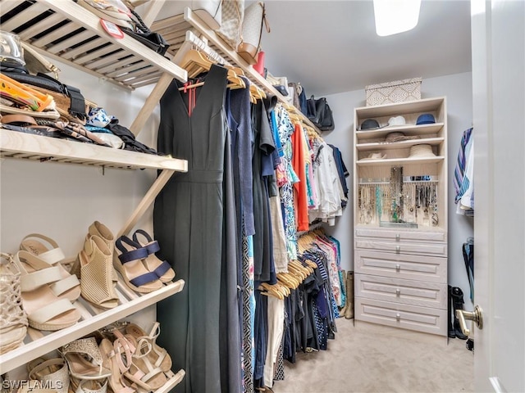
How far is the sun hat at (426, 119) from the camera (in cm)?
249.8
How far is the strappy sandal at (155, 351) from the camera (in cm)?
101.2
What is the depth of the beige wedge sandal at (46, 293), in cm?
66.5
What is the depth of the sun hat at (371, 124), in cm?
274.2
